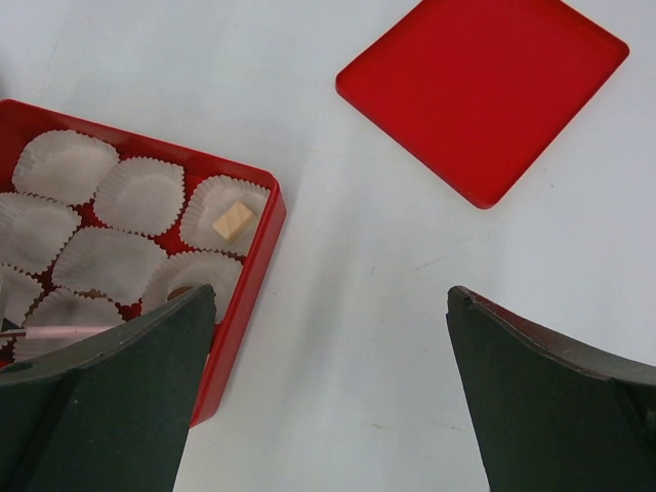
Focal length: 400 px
- From where this photo was taken, how far away is point (382, 188)? Measure in cm. A rough figure will do.
- Around 37 centimeters
- What's the depth of point (75, 246) in this frame? Measure in cm. A rough figure will do.
- Around 34 centimeters
- does the camera sit more than 20 centimeters from point (387, 291)
Reply YES or NO.
- YES
- Range to point (83, 397)? Measure in cm. A rough figure will do.
- Around 7 centimeters
